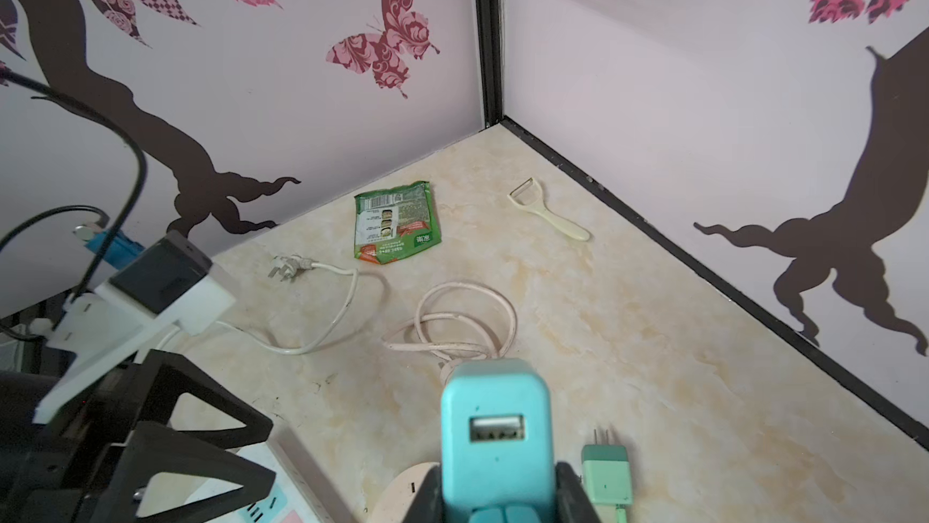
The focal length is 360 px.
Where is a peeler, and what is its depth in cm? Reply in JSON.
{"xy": [530, 190], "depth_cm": 59.9}
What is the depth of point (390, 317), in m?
0.471
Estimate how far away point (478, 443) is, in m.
0.080
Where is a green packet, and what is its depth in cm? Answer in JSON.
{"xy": [398, 228], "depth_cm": 55.2}
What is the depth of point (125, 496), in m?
0.173
